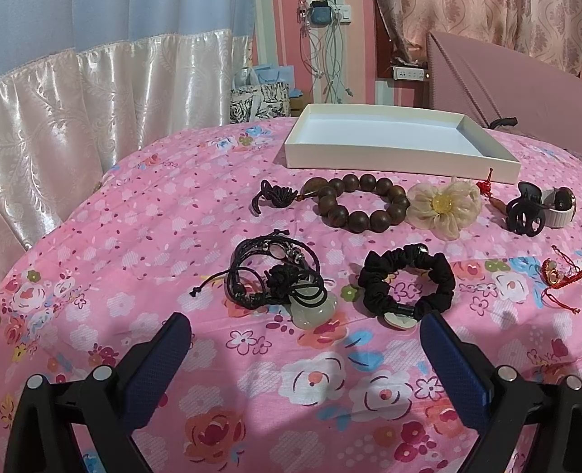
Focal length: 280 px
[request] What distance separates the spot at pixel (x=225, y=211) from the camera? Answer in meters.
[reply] From where the picture was taken, the spot at pixel (x=225, y=211) is about 0.293 meters away.
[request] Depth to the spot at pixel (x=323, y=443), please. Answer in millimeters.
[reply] The estimated depth of the spot at pixel (x=323, y=443) from the camera is 113 millimeters.
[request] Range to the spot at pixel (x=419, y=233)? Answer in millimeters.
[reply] From the viewpoint of this photo, the spot at pixel (x=419, y=233) is 238 millimeters away.
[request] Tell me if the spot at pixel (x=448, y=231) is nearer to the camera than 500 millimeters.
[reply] yep
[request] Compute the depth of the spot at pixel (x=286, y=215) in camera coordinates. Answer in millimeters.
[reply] The camera sees the spot at pixel (x=286, y=215) at a depth of 278 millimeters.
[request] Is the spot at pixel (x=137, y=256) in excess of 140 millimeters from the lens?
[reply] yep
